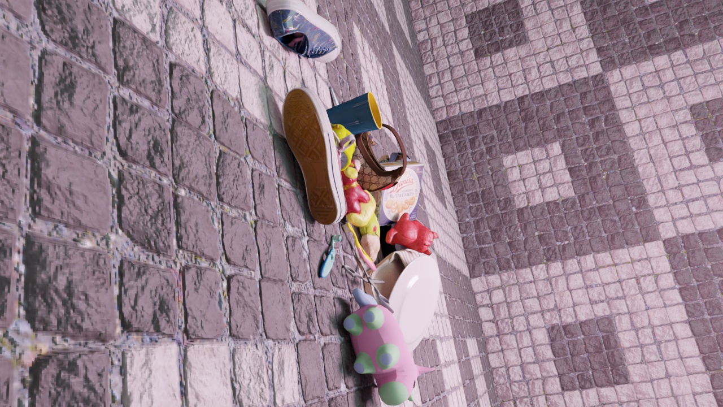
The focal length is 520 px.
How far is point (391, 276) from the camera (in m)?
1.168
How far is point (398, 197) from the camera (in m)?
1.222
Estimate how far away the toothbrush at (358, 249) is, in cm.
107.6
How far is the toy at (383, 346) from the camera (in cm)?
94.9
